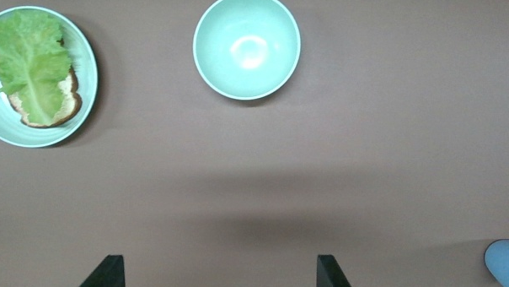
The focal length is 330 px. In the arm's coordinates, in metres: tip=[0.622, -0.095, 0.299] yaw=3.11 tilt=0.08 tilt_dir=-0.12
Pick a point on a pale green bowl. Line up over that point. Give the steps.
Pale green bowl: at (248, 41)
Spot straight below the gripper: (252, 164)
Error right in the image ≈ -0.002 m
Error up in the image ≈ 0.172 m
Image right, in the arm's axes = (cos(yaw), sin(yaw)) = (cos(3.11), sin(3.11)) = (-1.000, 0.032)
Image up, in the arm's axes = (-sin(yaw), cos(yaw)) = (-0.032, -1.000)
Move = error right * image right + error up * image up = -0.002 * (-1.000, 0.032) + 0.172 * (-0.032, -1.000) = (-0.004, -0.172) m
Target = tip + move = (0.622, -0.095) + (-0.004, -0.172) = (0.618, -0.267) m
Distance to move = sqrt((-0.004)^2 + (-0.172)^2) = 0.172 m
Lined up before the move (within 0.02 m)? 0.172 >= 0.02, so no
